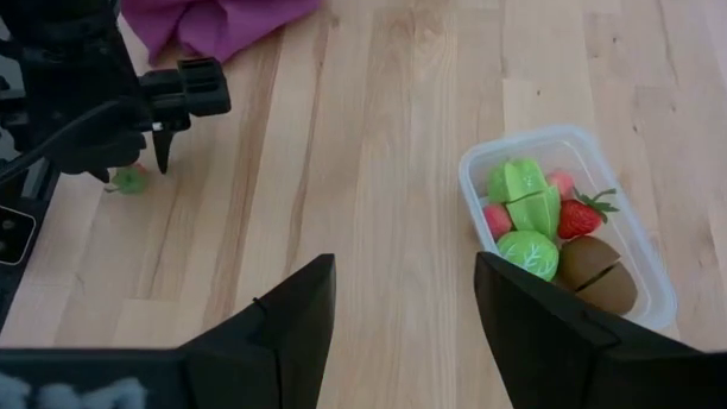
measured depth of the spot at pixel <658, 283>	28 centimetres.
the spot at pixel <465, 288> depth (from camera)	33 centimetres.
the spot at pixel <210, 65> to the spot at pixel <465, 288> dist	28 centimetres.
